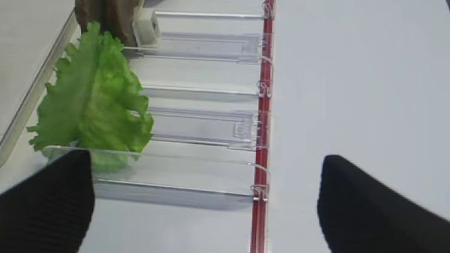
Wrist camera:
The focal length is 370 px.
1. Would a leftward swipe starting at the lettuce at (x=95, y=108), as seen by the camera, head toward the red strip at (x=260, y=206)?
No.
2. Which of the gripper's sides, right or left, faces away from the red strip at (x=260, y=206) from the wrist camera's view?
Left.
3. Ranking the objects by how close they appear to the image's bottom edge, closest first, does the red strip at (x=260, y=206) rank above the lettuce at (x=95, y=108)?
Yes.
